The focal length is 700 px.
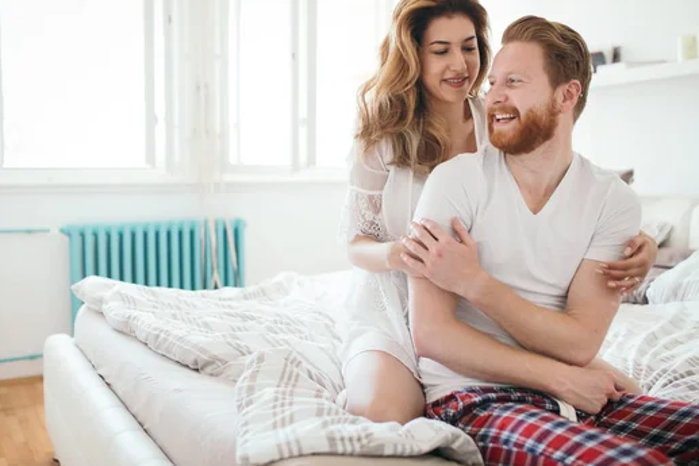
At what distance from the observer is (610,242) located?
1.36m

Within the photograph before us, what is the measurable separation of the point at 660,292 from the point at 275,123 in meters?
2.42

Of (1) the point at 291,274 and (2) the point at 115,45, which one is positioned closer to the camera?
(1) the point at 291,274

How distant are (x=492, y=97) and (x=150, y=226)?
2586mm

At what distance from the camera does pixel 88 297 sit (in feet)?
7.39

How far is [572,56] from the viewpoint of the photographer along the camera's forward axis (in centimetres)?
138

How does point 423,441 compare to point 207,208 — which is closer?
point 423,441

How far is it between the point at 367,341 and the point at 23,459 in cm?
155

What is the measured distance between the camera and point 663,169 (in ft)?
10.8

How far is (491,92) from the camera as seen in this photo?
1.40 metres

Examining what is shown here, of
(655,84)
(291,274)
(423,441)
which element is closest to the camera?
(423,441)

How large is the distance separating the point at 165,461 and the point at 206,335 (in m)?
0.43

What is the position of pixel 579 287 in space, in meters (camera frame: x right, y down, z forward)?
(0.44, 0.10, 1.34)

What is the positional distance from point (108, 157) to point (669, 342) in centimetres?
289

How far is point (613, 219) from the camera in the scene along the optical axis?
1.37 m

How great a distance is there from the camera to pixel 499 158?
4.64ft

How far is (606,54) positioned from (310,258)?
1977 millimetres

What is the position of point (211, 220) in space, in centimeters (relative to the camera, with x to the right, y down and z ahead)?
(-74, -7, 378)

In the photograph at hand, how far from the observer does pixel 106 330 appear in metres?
2.02

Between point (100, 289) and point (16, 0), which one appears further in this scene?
point (16, 0)

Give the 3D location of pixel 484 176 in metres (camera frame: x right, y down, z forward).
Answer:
(0.27, -0.11, 1.38)

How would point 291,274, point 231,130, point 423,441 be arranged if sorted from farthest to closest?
point 231,130 → point 291,274 → point 423,441

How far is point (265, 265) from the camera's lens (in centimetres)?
409
